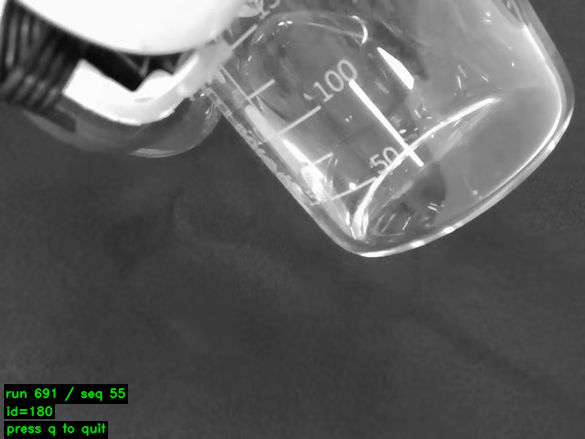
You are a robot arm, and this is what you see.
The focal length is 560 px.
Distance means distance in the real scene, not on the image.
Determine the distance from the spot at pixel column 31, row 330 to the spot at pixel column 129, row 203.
2.4 inches
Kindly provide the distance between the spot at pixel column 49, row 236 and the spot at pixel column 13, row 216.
0.6 inches
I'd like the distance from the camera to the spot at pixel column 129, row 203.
9.3 inches
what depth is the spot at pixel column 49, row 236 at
8.9 inches
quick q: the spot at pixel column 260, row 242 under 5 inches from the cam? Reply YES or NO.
NO
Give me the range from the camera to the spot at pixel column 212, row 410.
8.7 inches
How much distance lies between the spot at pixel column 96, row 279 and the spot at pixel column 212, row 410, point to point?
2.7 inches
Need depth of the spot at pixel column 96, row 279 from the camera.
8.9 inches
